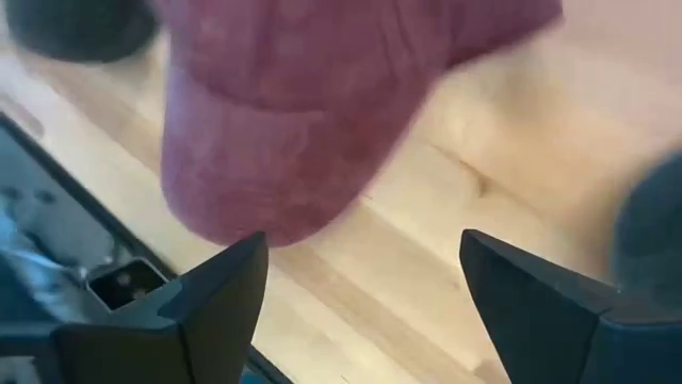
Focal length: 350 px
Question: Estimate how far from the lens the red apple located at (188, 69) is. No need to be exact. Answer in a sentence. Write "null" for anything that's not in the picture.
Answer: null

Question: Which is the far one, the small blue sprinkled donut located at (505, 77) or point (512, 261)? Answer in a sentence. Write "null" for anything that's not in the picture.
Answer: null

